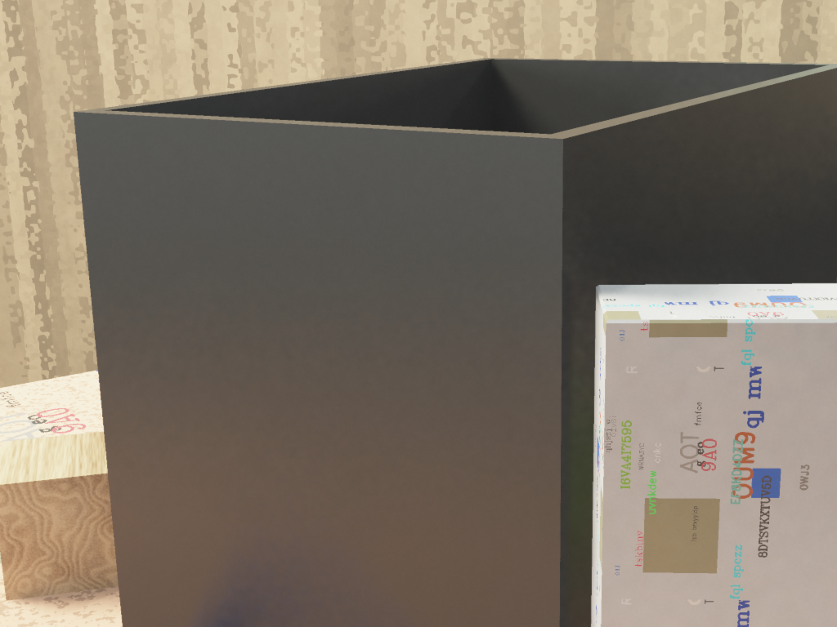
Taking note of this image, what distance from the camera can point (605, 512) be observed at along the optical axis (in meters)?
0.346

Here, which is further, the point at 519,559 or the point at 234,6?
the point at 234,6

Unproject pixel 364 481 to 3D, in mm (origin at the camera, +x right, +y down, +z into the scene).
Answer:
(-18, 57, 421)

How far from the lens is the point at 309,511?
438 millimetres

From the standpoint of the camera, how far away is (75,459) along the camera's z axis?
57.0 cm

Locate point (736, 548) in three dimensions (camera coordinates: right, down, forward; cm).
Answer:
(8.8, 6.5, 34.6)

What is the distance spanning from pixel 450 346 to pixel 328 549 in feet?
0.319

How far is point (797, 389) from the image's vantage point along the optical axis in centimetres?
33.3

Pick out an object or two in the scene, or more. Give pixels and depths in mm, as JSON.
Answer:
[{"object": "block", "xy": [55, 516], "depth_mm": 552}]

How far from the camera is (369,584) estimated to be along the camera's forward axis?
16.96 inches

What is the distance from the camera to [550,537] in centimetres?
38.4

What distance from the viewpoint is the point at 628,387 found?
33.6 centimetres

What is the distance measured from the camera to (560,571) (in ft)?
1.265

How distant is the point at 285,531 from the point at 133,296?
103 millimetres

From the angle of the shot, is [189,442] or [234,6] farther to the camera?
[234,6]

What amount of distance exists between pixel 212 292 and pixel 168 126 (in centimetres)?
6.0

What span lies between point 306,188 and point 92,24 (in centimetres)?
286.3

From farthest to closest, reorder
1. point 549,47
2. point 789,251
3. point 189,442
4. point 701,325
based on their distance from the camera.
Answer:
point 549,47 > point 789,251 > point 189,442 > point 701,325
